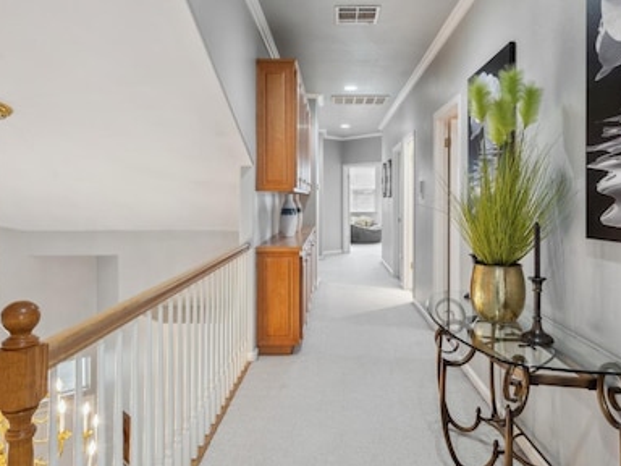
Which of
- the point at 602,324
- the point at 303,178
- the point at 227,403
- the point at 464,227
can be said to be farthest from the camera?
the point at 303,178

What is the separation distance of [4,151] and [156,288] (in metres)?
2.16

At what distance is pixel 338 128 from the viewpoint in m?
9.15

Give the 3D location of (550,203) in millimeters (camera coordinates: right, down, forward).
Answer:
(1017, -129, 1923)

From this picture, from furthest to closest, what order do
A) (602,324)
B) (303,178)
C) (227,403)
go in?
(303,178) > (227,403) > (602,324)

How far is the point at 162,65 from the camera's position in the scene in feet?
7.84

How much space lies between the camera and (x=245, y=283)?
3372 millimetres

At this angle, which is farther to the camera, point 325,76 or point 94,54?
point 325,76

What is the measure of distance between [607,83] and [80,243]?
16.0ft

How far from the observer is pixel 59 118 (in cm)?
283

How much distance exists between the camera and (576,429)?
6.11 ft

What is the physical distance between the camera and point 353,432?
250cm

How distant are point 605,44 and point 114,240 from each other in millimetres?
4675

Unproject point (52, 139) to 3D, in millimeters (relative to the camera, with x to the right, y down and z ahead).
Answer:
(-1659, -609, 3065)

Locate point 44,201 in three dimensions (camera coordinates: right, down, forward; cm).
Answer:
(-227, -28, 411)

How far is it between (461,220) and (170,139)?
6.51ft

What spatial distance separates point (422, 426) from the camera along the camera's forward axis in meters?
2.55

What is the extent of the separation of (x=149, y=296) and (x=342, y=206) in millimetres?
8858

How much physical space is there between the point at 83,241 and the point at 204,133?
2590 millimetres

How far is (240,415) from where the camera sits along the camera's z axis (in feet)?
8.99

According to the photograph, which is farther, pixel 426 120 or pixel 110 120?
pixel 426 120

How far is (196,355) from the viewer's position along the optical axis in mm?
2358

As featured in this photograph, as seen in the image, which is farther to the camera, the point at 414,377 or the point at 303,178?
the point at 303,178
